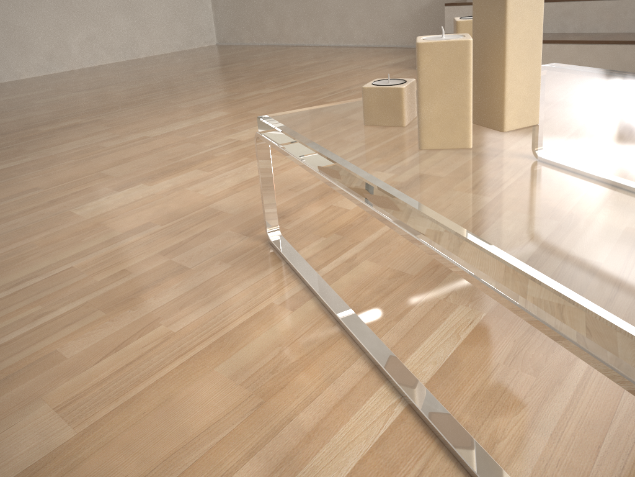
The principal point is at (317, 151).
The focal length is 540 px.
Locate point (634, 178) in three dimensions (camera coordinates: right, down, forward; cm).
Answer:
(32, 3, 55)

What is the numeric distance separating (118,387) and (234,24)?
418 cm

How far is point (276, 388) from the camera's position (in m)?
0.66

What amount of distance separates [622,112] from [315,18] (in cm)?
338

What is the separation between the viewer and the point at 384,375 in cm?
67

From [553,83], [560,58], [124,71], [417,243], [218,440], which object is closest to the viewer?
[417,243]

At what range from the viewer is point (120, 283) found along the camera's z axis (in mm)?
934

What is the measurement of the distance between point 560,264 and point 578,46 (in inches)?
81.0

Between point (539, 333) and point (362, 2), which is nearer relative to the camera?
point (539, 333)

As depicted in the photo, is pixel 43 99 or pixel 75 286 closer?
pixel 75 286

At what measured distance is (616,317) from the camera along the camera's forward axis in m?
0.34

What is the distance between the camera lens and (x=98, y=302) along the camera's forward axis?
88cm

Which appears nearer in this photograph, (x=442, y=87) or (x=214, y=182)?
(x=442, y=87)

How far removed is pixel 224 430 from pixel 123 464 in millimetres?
108

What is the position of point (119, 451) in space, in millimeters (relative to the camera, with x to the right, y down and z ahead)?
(-215, 325, 589)

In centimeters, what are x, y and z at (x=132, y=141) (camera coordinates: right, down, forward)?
(-63, -3, 183)

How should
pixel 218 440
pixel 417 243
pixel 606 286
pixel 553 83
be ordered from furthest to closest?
pixel 553 83 → pixel 218 440 → pixel 417 243 → pixel 606 286

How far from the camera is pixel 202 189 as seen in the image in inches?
52.7

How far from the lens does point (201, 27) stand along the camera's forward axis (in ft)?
15.4

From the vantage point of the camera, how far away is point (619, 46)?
2104mm

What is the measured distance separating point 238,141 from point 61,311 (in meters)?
0.93

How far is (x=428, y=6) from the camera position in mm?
3395

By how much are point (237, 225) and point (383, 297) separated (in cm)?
40
